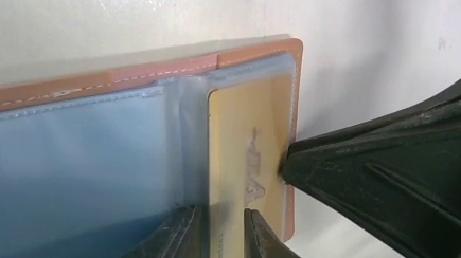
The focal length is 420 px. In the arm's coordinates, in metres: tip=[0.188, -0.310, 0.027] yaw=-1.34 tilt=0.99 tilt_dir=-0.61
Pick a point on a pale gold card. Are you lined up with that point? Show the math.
Pale gold card: pixel (248, 173)
Going straight down, the gripper lands at: (205, 206)
Error right in the image ≈ 0.027 m
Error up in the image ≈ 0.007 m
Image right, in the arm's axes = (cos(yaw), sin(yaw)) = (cos(-1.34), sin(-1.34)) = (0.229, -0.973)
Image up, in the arm's axes = (-sin(yaw), cos(yaw)) = (0.973, 0.229)
Move = error right × image right + error up × image up = 0.027 × (0.229, -0.973) + 0.007 × (0.973, 0.229) = (0.013, -0.025) m
Target = tip + move = (0.188, -0.310) + (0.013, -0.025) = (0.201, -0.335) m
Length of the move = √(0.013² + (-0.025)²) = 0.028 m
Lined up (within 0.02 m)? 0.028 ≥ 0.02, so no
